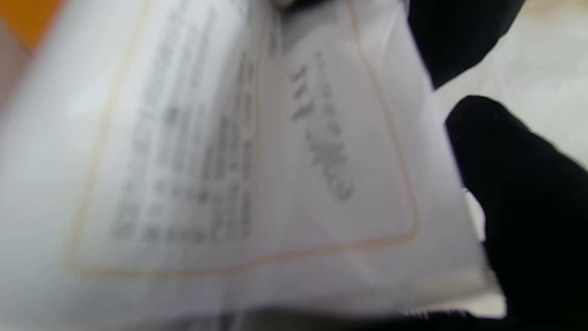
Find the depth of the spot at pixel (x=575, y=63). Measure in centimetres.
59.3 cm.
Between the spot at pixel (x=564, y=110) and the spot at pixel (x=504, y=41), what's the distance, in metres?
0.215 m.
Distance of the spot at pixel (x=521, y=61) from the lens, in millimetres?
597 mm.
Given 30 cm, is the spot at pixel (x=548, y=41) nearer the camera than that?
No.
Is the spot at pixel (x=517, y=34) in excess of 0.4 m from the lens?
Yes.
